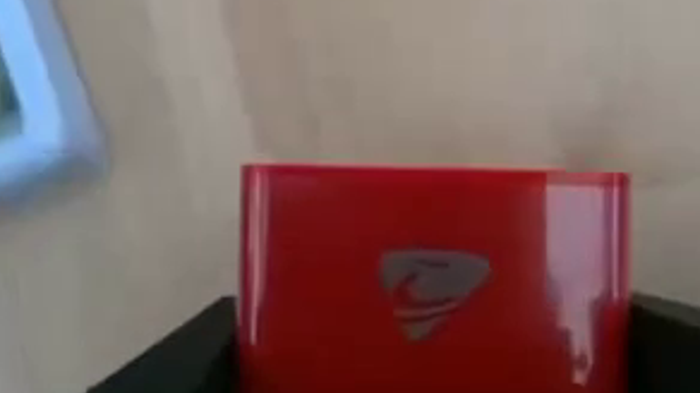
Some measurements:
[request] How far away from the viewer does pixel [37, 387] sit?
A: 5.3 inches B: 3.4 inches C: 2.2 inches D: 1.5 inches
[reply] A
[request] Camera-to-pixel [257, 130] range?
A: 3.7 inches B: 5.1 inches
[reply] B
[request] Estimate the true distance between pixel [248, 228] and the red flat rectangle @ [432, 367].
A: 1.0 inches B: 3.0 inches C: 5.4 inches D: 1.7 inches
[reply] A
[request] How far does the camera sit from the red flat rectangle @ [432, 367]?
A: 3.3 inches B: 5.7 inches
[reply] A
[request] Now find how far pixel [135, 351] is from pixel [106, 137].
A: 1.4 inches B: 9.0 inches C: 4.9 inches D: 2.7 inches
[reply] A
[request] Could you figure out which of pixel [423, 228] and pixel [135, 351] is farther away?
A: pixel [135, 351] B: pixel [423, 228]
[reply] A
